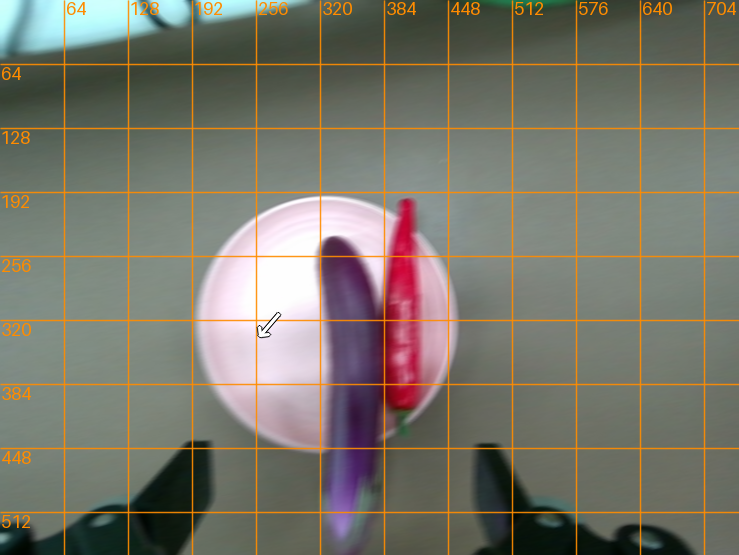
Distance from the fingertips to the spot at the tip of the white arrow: 21.8 cm.
